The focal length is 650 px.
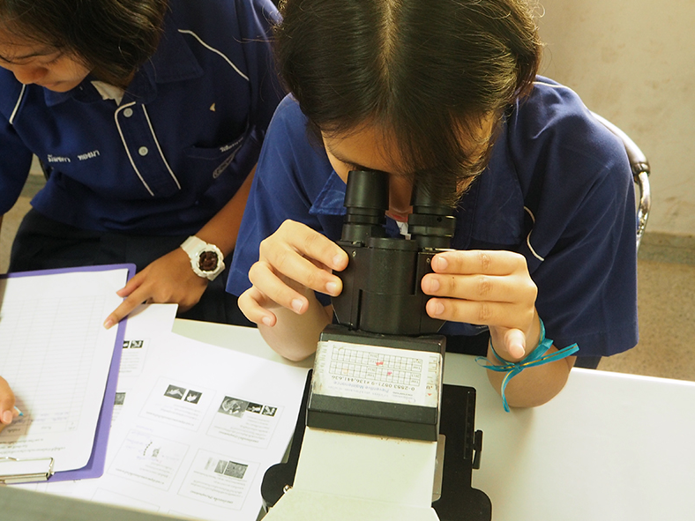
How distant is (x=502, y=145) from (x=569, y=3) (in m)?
1.54

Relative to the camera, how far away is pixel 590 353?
102 cm

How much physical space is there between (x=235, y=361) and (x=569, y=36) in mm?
1789

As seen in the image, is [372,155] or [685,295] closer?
[372,155]

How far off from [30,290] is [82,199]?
303 millimetres

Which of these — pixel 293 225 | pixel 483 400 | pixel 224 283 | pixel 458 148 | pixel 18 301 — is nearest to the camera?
pixel 458 148

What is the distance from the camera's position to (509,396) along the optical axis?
976 mm

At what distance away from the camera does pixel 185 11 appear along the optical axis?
3.99 ft

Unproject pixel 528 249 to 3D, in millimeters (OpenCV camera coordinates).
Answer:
(271, -17, 976)

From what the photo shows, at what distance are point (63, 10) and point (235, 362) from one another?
0.60m

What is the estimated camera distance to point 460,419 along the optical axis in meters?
0.86

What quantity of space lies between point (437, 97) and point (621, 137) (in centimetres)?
70

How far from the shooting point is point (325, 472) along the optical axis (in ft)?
2.04

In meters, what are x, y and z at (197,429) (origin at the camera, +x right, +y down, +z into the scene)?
(-0.23, 0.25, 0.98)

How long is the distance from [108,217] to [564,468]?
107cm

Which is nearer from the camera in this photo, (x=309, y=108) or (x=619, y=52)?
(x=309, y=108)

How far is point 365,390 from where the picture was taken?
0.64 metres

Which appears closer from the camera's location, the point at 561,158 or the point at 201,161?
the point at 561,158

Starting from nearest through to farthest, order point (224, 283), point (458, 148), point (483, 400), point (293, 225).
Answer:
point (458, 148) → point (293, 225) → point (483, 400) → point (224, 283)

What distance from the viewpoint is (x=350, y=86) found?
2.23ft

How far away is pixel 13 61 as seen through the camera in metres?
0.99

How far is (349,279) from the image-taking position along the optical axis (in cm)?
70

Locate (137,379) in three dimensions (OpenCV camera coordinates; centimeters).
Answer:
(-34, 19, 106)
